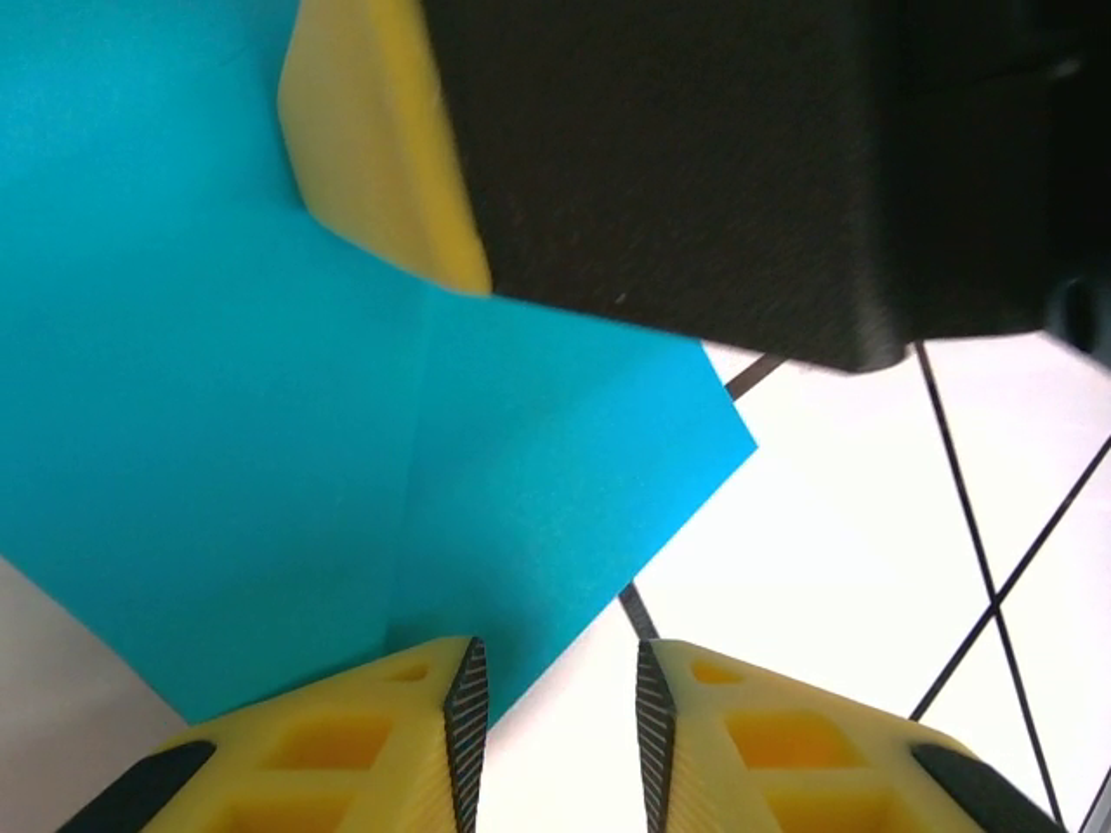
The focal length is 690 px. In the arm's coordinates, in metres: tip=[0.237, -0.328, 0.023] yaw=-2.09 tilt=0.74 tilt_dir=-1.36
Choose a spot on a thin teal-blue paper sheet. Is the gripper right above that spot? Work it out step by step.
Thin teal-blue paper sheet: pixel (290, 460)
Going straight down, the gripper lands at: (510, 643)
Gap right in the image ≈ -0.033 m
Gap up in the image ≈ 0.030 m
Image right, in the arm's axes = (cos(yaw), sin(yaw)) = (cos(-2.09), sin(-2.09)) = (-0.496, -0.868)
Image up, in the arm's axes = (-sin(yaw), cos(yaw)) = (0.868, -0.496)
Move = gap right × image right + gap up × image up = -0.033 × (-0.496, -0.868) + 0.030 × (0.868, -0.496) = (0.042, 0.014) m
New position = tip + move = (0.237, -0.328) + (0.042, 0.014) = (0.279, -0.314) m
Length of the move = √(0.042² + 0.014²) = 0.044 m
Lined up (within 0.02 m)? 0.044 ≥ 0.02, so no
